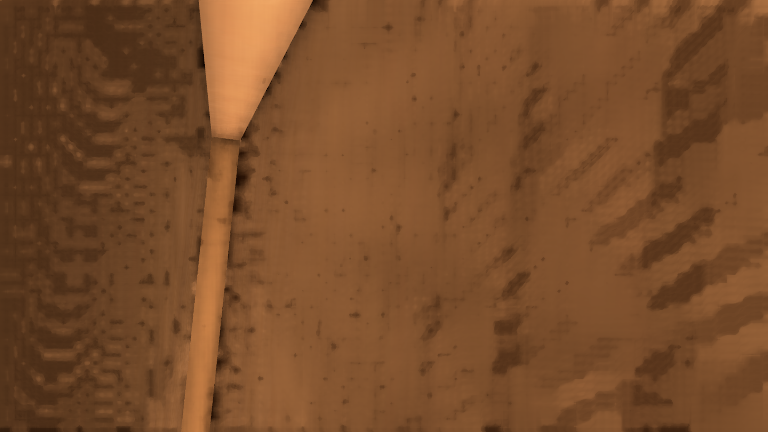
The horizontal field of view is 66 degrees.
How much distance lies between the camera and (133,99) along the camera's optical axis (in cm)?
18.2

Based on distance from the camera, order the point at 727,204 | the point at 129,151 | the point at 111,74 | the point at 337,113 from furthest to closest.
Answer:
the point at 337,113, the point at 129,151, the point at 111,74, the point at 727,204

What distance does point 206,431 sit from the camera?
5.725ft

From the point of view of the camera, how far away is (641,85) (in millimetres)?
78

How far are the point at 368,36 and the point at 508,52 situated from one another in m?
0.13

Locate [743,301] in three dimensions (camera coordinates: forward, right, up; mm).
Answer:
(60, 37, -9)

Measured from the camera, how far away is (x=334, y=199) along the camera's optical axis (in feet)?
0.89

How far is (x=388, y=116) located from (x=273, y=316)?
299mm

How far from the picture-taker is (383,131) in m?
0.20

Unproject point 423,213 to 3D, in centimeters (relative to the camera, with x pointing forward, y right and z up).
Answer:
(15.5, 1.0, 0.1)

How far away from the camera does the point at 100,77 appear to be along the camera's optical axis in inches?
5.19

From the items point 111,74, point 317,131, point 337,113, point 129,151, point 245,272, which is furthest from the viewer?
point 245,272

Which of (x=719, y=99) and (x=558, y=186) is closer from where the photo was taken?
(x=719, y=99)

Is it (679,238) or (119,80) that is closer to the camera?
(679,238)

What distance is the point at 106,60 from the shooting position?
13.6 cm

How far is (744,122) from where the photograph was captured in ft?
0.20

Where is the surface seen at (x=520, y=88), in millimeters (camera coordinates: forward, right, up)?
(110, 26, 24)

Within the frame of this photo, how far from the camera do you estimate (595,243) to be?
0.277 ft

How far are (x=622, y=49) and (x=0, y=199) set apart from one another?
0.09m

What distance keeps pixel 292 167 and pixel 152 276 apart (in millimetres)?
156

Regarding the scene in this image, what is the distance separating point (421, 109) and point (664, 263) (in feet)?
0.34

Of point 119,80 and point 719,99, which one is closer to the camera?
point 719,99

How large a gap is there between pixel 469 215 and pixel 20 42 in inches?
3.37
